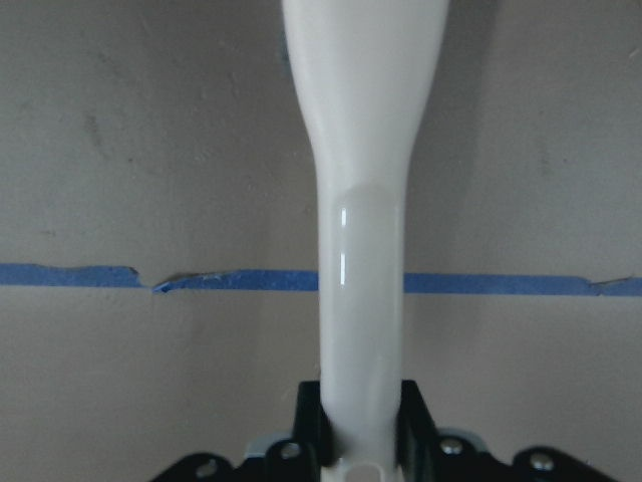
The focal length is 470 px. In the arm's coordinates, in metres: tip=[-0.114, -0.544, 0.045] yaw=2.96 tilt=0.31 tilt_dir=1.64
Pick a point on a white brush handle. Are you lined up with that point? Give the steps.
White brush handle: at (362, 54)
Going straight down, the gripper lands at: (357, 410)
Gap right in the image: about -0.001 m
Gap up in the image: about 0.114 m
Image right, in the arm's axes = (cos(yaw), sin(yaw)) = (cos(2.96), sin(2.96)) = (-0.984, 0.181)
Image up, in the arm's axes = (-sin(yaw), cos(yaw)) = (-0.181, -0.984)
Move = gap right * image right + gap up * image up = -0.001 * (-0.984, 0.181) + 0.114 * (-0.181, -0.984) = (-0.020, -0.112) m
Target = tip + move = (-0.114, -0.544) + (-0.020, -0.112) = (-0.134, -0.656) m
Distance to move = sqrt((-0.020)^2 + (-0.112)^2) = 0.114 m
Lined up (within 0.02 m)? 0.114 >= 0.02, so no
